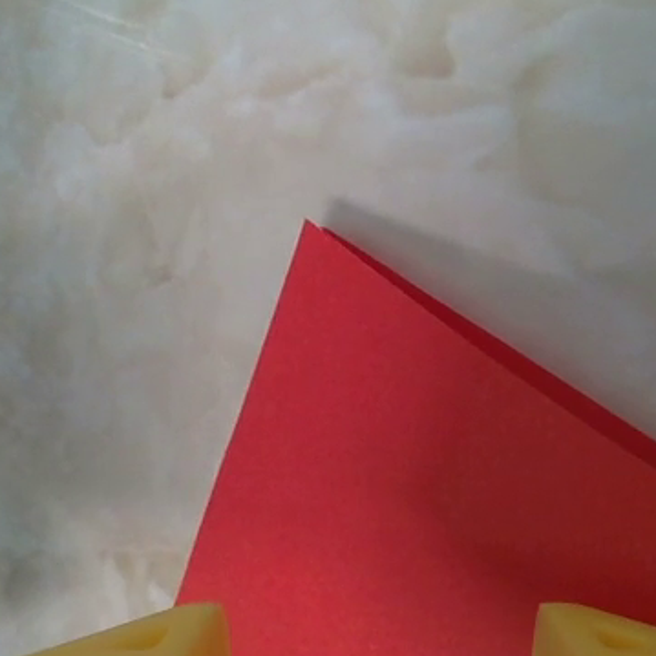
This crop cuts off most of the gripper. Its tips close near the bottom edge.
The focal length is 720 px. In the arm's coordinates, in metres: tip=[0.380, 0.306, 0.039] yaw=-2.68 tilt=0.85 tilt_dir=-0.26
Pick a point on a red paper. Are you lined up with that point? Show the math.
Red paper: at (421, 486)
Where the gripper would land if lowered straight down: (478, 602)
Gap right in the picture ~ -0.011 m
Gap up in the picture ~ 0.017 m
Picture right, in the arm's axes = (cos(yaw), sin(yaw)) = (cos(-2.68), sin(-2.68)) = (-0.895, -0.445)
Picture up, in the arm's axes = (-sin(yaw), cos(yaw)) = (0.445, -0.895)
Move = gap right * picture right + gap up * picture up = -0.011 * (-0.895, -0.445) + 0.017 * (0.445, -0.895) = (0.017, -0.010) m
New position = tip + move = (0.380, 0.306) + (0.017, -0.010) = (0.397, 0.296) m
Length of the move = sqrt(0.017**2 + (-0.010)**2) = 0.01972 m
Lined up (within 0.02 m)? 0.01972 < 0.02, so yes
